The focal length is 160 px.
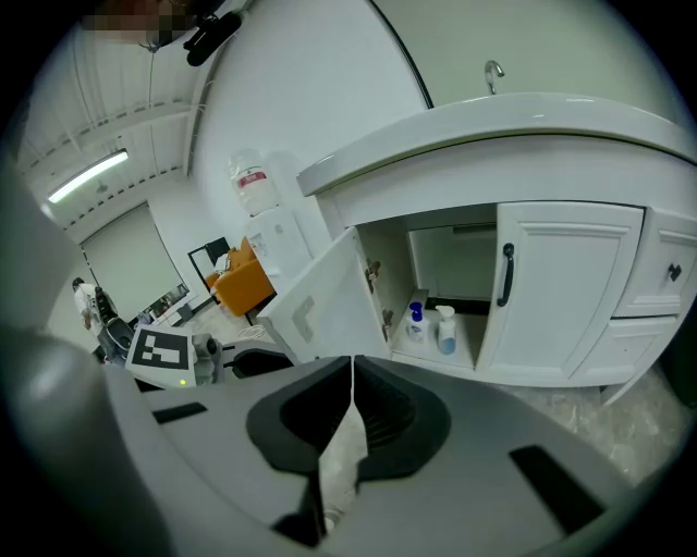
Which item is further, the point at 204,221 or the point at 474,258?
the point at 204,221

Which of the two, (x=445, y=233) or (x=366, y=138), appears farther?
(x=445, y=233)

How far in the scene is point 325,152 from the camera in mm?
762

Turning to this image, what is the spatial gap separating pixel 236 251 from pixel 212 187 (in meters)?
1.059

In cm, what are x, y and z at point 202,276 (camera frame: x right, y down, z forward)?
(-257.9, -0.8, 228.9)

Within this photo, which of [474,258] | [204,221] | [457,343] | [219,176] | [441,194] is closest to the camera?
[441,194]

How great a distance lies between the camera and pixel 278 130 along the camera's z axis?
2.665 feet

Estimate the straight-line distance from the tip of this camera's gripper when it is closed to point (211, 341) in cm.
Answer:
16.1

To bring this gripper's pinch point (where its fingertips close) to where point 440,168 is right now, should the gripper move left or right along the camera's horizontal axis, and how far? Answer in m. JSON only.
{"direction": "right", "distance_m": 0.140}

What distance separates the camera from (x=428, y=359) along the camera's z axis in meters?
0.459

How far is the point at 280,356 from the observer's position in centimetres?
19.5

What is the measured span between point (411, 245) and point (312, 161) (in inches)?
29.04

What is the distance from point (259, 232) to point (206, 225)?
295.0cm

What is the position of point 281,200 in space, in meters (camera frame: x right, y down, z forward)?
(-0.527, -0.584, 1.134)

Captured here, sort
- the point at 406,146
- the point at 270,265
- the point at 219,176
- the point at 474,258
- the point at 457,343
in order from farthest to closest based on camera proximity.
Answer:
the point at 219,176 → the point at 270,265 → the point at 474,258 → the point at 457,343 → the point at 406,146

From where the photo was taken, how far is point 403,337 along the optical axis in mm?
558

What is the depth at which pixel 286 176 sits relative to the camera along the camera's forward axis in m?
0.996

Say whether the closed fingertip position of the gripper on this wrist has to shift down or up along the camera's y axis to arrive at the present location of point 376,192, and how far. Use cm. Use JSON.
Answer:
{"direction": "up", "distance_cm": 20.8}

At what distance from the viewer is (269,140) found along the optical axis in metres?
0.895

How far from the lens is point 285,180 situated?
1016 mm

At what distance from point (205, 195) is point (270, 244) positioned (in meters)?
2.731

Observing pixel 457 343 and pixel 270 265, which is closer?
pixel 457 343

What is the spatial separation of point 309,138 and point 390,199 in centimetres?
86.0

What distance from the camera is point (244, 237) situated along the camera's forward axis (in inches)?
67.75

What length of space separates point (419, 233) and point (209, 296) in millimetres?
4024

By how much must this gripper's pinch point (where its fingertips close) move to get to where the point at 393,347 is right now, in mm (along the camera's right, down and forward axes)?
(156, 191, 431)

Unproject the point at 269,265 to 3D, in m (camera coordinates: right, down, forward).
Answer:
(-0.589, -0.082, 1.122)
